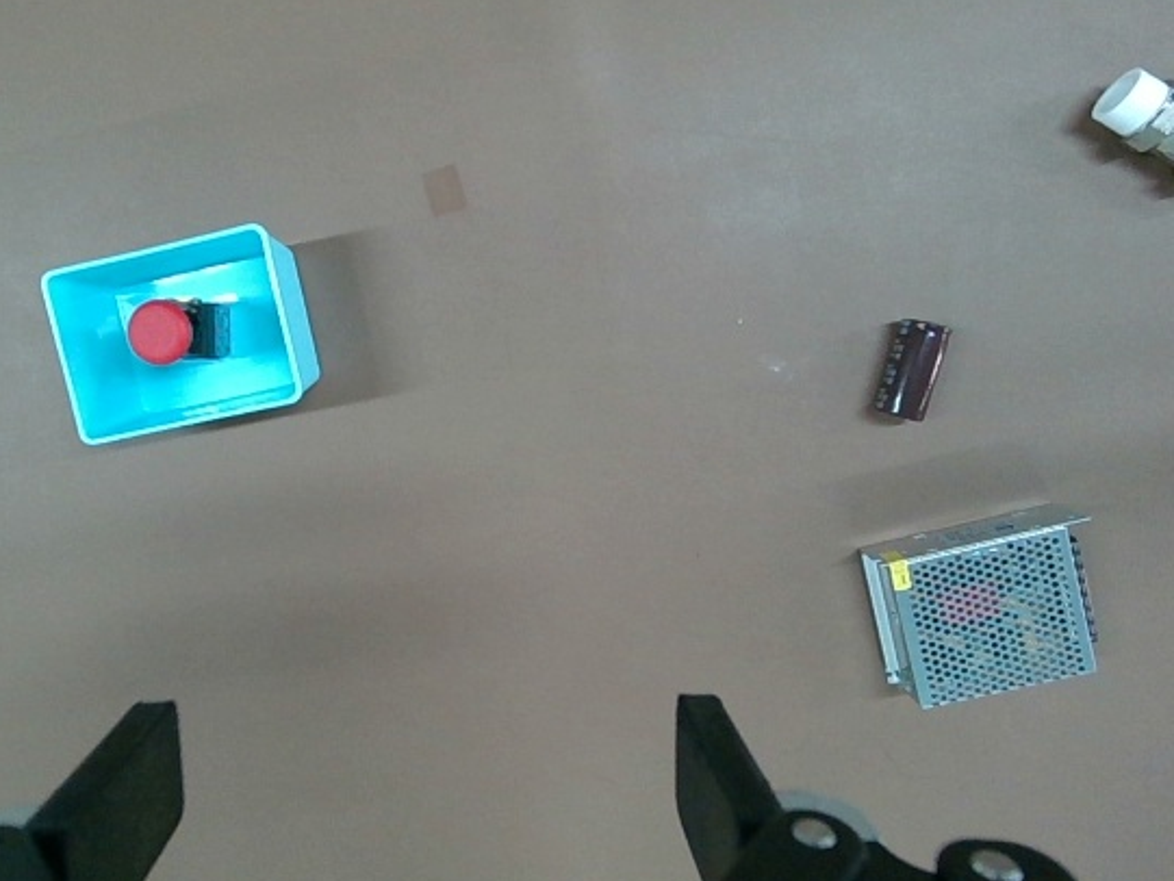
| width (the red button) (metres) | 0.038 |
